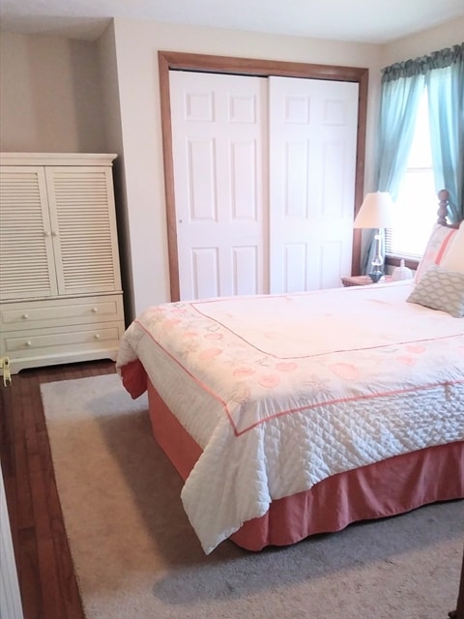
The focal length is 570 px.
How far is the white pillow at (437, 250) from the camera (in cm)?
362.1
